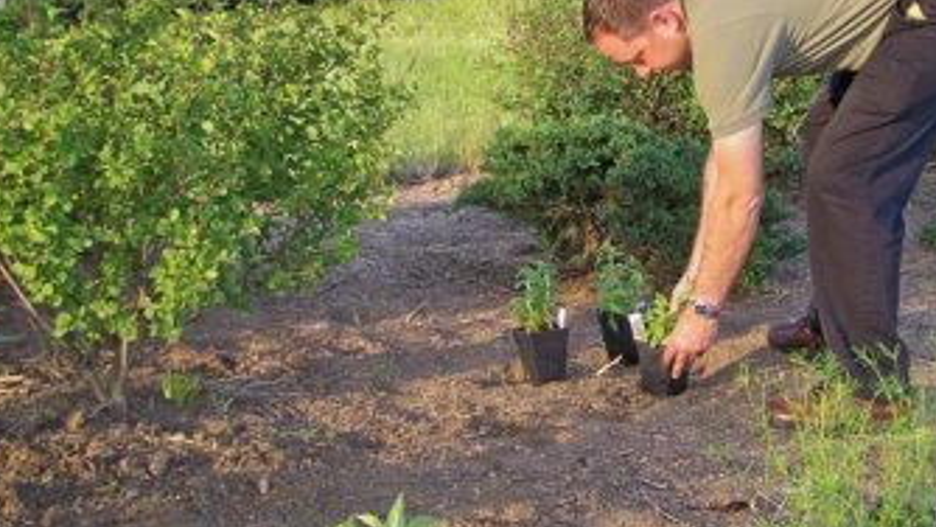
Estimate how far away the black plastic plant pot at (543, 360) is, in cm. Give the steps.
Endpoints: (540, 329), (540, 385)
Actual size ≈ 14.7 cm
Size in the image = 385 − 329 = 56 px
Focal length ≈ 1680 px
Distance from the camera = focal length × actual size / size in the image = 1680 × 14.7 / 56 = 441.0 cm
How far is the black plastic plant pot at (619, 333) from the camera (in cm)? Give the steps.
Endpoints: (611, 310), (625, 366)
Actual size ≈ 15.4 cm
Size in the image = √((625 − 611)² + (366 − 310)²) = 58 px
Distance from the camera = focal length × actual size / size in the image = 1680 × 15.4 / 58 = 446.1 cm
